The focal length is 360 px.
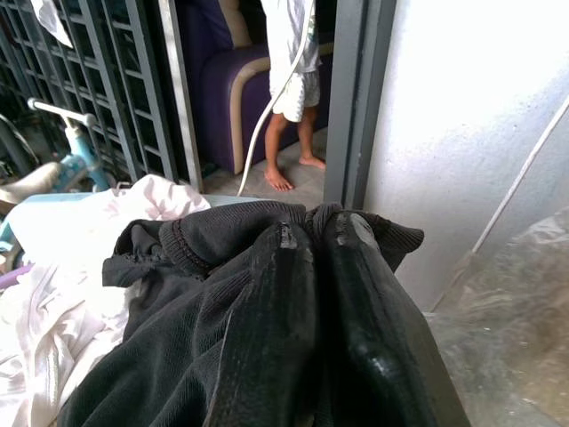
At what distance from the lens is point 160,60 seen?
1.11 meters

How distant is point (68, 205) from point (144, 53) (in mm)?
762

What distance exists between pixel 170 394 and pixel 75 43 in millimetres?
1389

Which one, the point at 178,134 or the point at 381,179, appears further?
the point at 178,134

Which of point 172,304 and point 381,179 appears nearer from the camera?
point 172,304

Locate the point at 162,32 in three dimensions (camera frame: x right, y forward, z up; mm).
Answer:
(-372, 1084, 531)

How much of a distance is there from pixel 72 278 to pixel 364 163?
1.875 ft

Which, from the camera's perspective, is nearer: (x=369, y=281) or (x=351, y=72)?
(x=369, y=281)

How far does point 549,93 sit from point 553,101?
0.01 metres

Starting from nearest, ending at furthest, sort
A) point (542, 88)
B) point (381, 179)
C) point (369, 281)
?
1. point (369, 281)
2. point (542, 88)
3. point (381, 179)

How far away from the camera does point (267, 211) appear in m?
0.12

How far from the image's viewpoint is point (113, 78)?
1144 mm

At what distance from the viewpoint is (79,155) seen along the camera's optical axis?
126.7 centimetres

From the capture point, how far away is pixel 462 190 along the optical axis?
0.68m

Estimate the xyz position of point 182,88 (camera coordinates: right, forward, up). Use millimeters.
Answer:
(-333, 1164, 388)

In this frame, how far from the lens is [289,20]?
113.3cm

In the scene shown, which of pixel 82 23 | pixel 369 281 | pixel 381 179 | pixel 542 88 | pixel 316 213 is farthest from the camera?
pixel 82 23

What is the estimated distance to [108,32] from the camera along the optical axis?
1091 mm

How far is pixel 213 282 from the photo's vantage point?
118 mm

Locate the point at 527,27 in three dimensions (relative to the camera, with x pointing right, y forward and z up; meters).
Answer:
(0.338, 0.505, 0.253)

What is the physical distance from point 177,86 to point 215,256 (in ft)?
3.78

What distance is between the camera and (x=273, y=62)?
1.26 metres

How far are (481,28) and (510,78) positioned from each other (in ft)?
0.29
